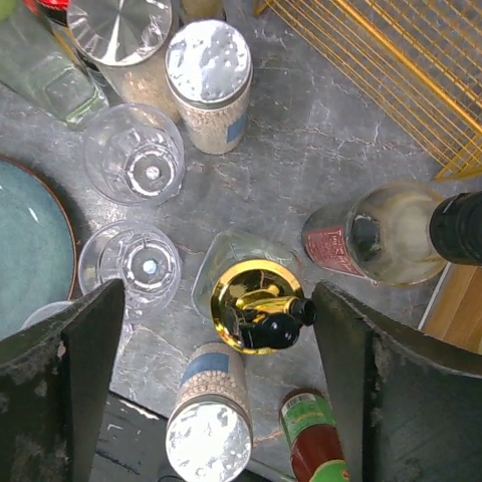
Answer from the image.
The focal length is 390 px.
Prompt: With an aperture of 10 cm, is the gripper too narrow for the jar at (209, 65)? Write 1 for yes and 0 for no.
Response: 0

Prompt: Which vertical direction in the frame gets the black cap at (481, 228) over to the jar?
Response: Up.

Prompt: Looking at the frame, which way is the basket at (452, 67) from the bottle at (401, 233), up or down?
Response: Up.

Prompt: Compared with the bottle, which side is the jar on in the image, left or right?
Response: Left.

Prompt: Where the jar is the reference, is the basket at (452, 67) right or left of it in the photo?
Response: Right.

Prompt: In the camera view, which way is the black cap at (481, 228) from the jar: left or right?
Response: Right.

